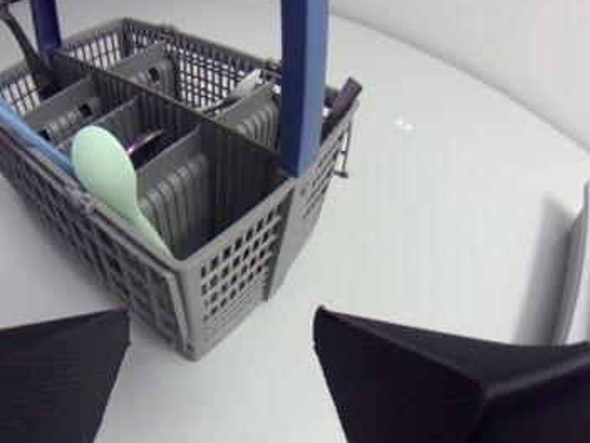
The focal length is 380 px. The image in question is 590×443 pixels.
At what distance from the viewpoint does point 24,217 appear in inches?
10.25

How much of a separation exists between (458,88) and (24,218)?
1.911 ft

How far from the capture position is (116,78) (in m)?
0.201

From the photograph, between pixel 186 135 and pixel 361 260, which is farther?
pixel 361 260

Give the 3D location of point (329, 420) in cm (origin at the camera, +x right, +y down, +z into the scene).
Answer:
(2.5, 11.9, 20.9)

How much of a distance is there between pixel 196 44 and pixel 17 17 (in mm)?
663

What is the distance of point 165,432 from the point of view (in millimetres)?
187

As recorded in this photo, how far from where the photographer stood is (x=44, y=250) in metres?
0.245

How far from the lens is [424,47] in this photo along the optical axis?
60.3cm

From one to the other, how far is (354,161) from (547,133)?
38.6 centimetres

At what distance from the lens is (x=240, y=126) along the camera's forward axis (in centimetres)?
21.9

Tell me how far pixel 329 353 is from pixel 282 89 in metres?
0.093

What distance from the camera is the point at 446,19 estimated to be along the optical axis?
54.7cm

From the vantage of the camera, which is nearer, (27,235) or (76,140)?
(76,140)

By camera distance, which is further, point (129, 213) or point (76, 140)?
point (129, 213)

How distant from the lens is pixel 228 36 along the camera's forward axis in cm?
51.9

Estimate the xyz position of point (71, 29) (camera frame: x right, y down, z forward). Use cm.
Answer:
(-36.7, -33.4, 50.8)
